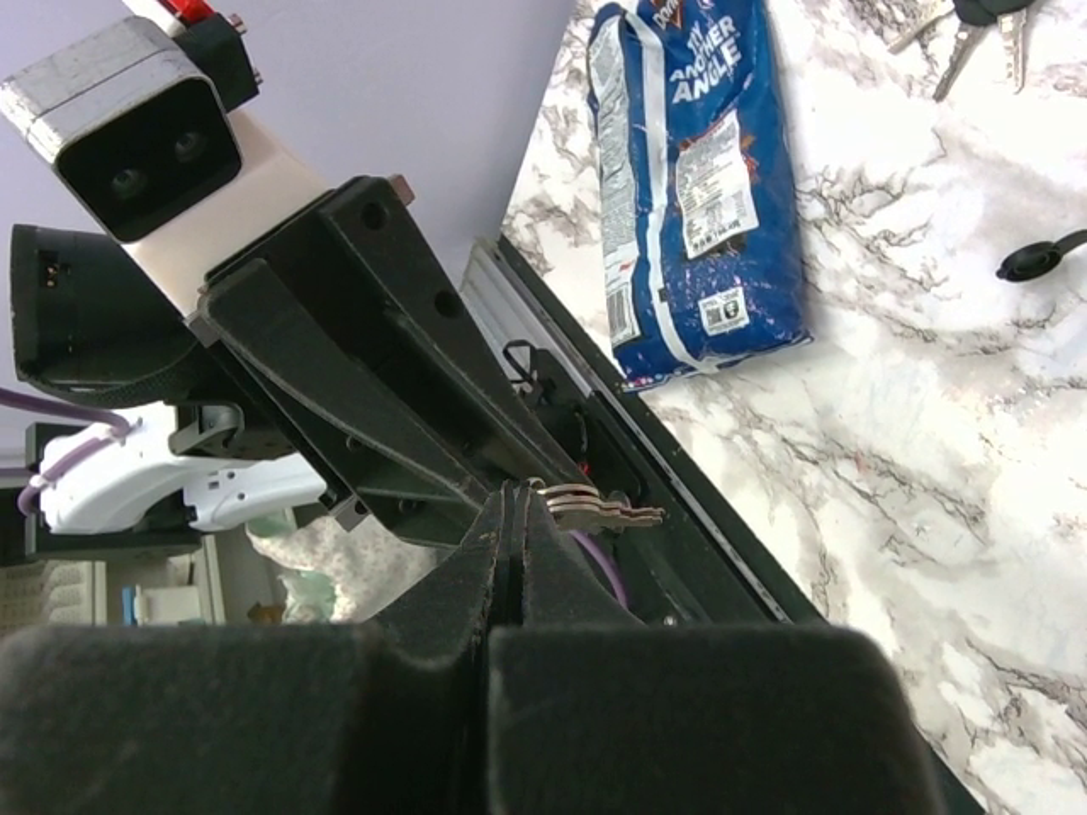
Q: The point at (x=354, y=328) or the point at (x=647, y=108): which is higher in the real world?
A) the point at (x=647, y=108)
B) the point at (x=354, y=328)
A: B
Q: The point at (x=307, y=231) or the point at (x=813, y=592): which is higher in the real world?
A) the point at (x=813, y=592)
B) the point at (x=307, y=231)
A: B
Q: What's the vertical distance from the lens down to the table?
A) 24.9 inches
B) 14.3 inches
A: B
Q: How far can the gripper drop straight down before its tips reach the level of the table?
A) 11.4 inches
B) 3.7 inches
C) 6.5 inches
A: A
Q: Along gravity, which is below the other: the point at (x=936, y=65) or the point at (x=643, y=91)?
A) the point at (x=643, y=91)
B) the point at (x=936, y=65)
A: B
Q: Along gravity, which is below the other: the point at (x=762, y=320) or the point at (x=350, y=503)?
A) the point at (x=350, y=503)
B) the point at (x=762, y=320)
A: B
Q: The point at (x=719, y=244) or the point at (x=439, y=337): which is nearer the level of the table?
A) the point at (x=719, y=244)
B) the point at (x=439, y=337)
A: A
